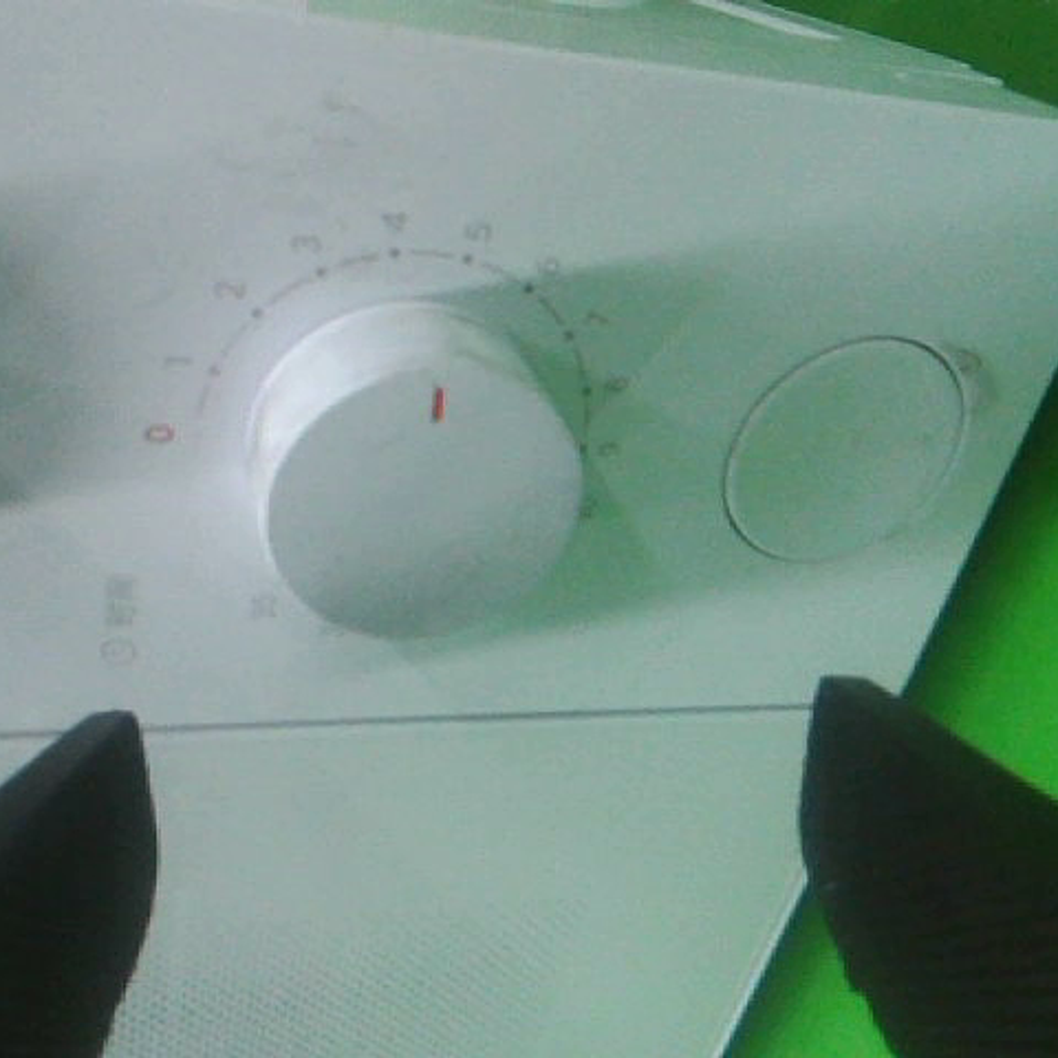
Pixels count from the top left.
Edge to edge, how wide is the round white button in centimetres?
3.4cm
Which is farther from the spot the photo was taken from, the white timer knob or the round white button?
the round white button
